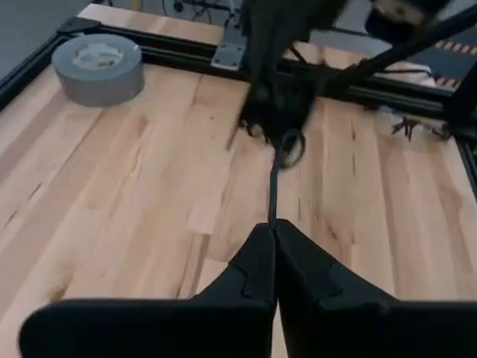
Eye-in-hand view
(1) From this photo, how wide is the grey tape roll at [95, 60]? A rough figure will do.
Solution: About 12 cm.
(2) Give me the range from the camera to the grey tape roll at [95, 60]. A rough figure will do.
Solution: About 51 cm.
